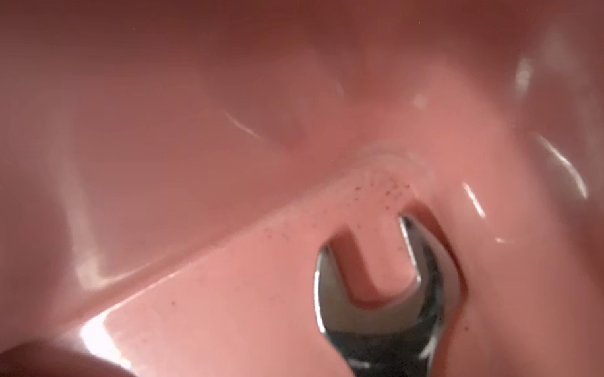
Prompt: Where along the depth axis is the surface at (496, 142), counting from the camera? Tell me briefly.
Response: It's about 8.8 cm away.

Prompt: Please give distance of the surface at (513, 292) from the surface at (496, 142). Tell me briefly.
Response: 3.0 cm

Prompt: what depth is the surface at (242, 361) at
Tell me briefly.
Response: I'd estimate 9.7 cm.

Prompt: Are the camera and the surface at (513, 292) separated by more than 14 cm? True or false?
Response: false

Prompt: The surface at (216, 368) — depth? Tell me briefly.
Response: Maybe 9.8 cm.

